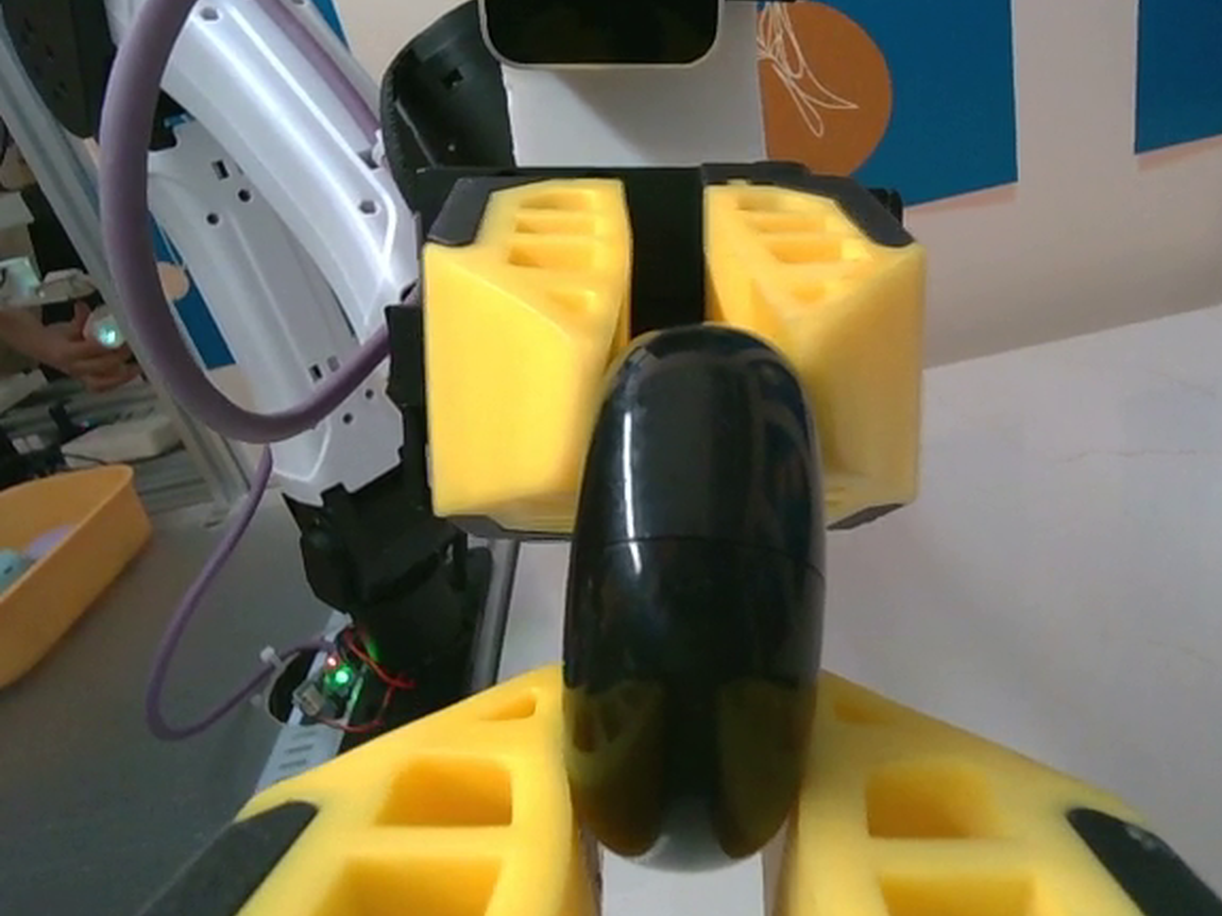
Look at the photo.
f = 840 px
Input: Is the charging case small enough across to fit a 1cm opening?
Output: nope
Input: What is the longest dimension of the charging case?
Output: approximately 4.4cm
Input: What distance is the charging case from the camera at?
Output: approximately 6.2cm
